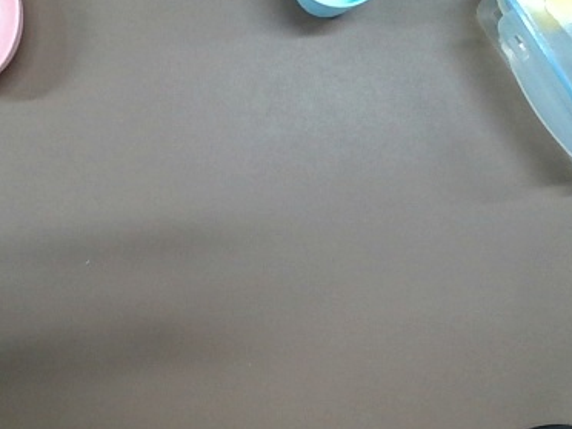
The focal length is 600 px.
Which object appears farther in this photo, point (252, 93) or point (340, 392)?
point (340, 392)

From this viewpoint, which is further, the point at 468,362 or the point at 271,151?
the point at 468,362

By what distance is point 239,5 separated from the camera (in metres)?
0.514

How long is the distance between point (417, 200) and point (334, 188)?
0.247ft

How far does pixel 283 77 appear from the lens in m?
0.523

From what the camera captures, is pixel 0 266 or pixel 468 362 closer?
pixel 0 266

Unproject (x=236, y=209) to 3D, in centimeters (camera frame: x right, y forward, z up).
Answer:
(-4.5, 53.2, 0.4)

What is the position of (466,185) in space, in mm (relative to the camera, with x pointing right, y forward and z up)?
(160, 546, 25)

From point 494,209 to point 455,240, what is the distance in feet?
0.142

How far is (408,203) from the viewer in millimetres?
544

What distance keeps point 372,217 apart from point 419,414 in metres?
0.196

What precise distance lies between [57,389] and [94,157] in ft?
0.727

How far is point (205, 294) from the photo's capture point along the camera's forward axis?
1.764 feet

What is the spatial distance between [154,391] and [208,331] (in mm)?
79

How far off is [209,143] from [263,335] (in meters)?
0.182

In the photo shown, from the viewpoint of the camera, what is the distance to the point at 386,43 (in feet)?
1.732

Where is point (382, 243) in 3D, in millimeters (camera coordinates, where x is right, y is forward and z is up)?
(86, 546, -27)

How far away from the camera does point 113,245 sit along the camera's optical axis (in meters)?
0.526

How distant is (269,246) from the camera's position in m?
0.538

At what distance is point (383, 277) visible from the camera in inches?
21.62

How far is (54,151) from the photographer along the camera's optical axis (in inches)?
20.21
